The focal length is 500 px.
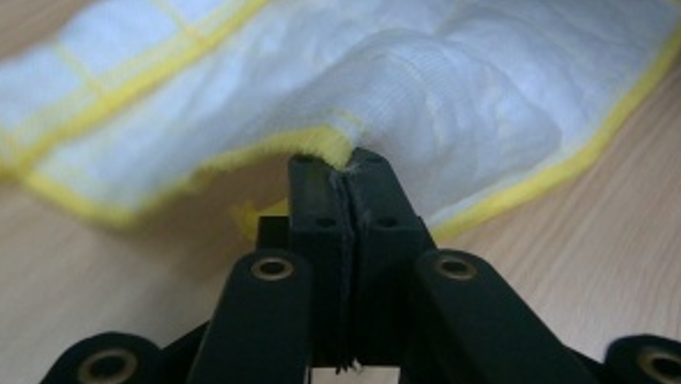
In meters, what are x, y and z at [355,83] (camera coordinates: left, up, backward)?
(-0.004, 0.032, -0.148)

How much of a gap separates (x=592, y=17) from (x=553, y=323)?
0.156m

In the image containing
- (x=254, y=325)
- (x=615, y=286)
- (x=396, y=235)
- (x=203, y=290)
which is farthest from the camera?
(x=615, y=286)

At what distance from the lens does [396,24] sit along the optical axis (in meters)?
0.224

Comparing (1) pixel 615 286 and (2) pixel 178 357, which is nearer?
(2) pixel 178 357

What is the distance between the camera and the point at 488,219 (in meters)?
0.188

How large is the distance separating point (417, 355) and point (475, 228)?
11.4 cm

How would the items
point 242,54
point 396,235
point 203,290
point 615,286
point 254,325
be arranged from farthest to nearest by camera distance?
1. point 242,54
2. point 615,286
3. point 203,290
4. point 396,235
5. point 254,325

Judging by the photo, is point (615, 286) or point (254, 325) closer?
point (254, 325)

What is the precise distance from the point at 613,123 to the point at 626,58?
4.0cm

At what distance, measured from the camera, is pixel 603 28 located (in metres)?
0.246

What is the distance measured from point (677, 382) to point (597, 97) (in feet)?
0.612

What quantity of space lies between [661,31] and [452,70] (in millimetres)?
152

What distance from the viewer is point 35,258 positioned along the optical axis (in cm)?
15.4

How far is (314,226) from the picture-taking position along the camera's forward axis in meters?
0.084

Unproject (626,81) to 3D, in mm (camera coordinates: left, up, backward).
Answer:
(-125, 49, -232)

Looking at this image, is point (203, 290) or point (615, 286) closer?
point (203, 290)

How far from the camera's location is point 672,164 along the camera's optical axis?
0.702ft

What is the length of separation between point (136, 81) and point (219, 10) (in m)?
0.049

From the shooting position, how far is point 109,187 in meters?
0.170

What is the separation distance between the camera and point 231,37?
21.2 cm

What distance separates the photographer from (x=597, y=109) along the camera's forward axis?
0.720 feet

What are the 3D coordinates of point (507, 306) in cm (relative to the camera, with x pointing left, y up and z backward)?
(-2.2, -1.5, -6.9)
